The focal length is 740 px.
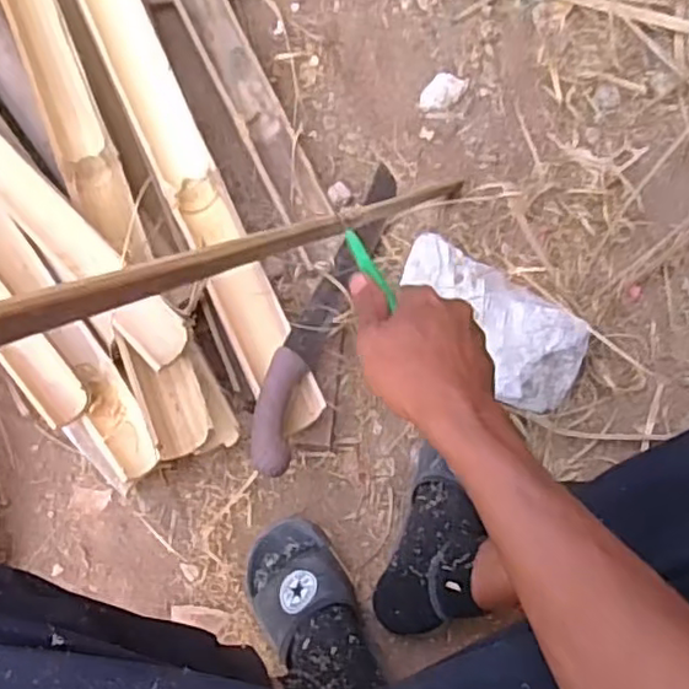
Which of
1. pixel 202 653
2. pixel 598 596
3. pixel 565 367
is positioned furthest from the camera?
pixel 565 367

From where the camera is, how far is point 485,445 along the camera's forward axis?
1.276ft

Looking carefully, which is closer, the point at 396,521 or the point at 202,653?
the point at 202,653

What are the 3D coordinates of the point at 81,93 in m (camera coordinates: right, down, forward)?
(-0.294, -0.263, 0.899)

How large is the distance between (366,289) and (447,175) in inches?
18.85

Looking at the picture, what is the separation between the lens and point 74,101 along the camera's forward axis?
0.89m

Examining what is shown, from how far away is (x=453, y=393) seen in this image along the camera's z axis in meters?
0.41

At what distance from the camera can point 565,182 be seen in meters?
0.90

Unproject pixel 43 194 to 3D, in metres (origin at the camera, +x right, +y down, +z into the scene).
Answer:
(-0.304, -0.140, 0.790)

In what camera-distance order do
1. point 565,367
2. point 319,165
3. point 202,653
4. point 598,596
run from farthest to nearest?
point 319,165 → point 565,367 → point 202,653 → point 598,596

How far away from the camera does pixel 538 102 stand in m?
0.95

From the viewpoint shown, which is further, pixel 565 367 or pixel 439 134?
pixel 439 134

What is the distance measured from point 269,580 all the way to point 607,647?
1.489ft

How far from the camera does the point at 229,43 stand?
99.4 centimetres

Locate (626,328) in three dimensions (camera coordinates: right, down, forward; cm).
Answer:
(30.0, -0.7, 82.8)

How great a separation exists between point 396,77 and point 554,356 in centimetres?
43.3

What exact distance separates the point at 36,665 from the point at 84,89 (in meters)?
0.68

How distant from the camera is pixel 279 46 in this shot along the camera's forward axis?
40.18 inches

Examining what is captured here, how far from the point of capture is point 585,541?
34.5 centimetres

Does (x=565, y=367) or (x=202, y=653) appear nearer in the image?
(x=202, y=653)

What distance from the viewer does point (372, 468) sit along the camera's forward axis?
2.608 feet

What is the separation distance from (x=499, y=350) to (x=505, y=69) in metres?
0.39

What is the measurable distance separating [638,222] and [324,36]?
1.477 feet
